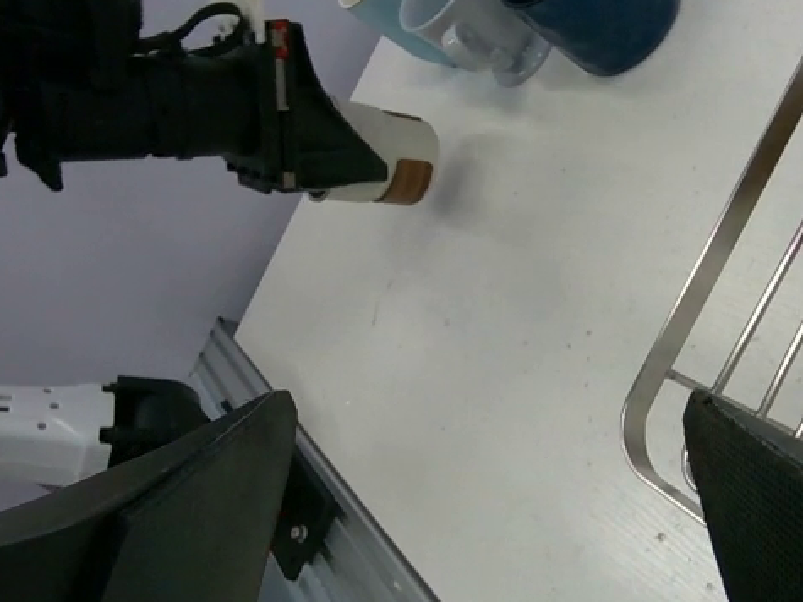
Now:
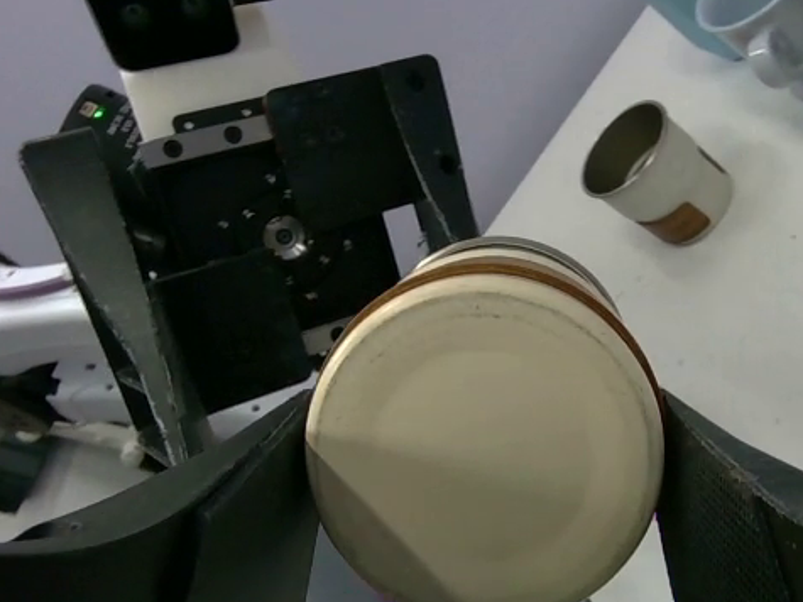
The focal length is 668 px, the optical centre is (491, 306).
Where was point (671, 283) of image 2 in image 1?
[430, 260]
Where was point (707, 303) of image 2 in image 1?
[459, 268]
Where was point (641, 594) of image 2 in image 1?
[444, 533]
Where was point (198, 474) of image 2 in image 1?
on the gripper
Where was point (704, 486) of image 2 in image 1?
on the gripper
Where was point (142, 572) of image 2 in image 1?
on the gripper
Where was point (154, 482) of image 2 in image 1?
on the gripper
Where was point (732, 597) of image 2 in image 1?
on the gripper
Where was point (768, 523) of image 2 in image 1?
on the gripper
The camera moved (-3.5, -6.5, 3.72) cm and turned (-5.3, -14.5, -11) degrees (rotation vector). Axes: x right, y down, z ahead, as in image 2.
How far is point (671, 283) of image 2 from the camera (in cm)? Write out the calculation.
Match in image 1: (430, 260)
Lens distortion: small
Without the rotation = (430, 260) rotated by (5.3, 14.5, 11) degrees = (616, 202)
Parallax in y = 202 - 283 = -81 px
Pixels from centre = 202 - 306 = -104 px
Depth = (focal length * move down - pixels from centre * move ahead) / parallax = (668 * (-6.5) - (-104) * 3.72) / (-81) = (-4342 - (-386.88)) / (-81) = -3955.12 / (-81) = 48.8 cm
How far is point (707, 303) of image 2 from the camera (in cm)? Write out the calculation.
Match in image 1: (459, 268)
Lens distortion: small
Without the rotation = (459, 268) rotated by (5.3, 14.5, 11) degrees = (644, 215)
Parallax in y = 215 - 303 = -88 px
Pixels from centre = 215 - 306 = -91 px
Depth = (focal length * move down - pixels from centre * move ahead) / parallax = (668 * (-6.5) - (-91) * 3.72) / (-88) = (-4342 - (-338.52)) / (-88) = -4003.48 / (-88) = 45.5 cm
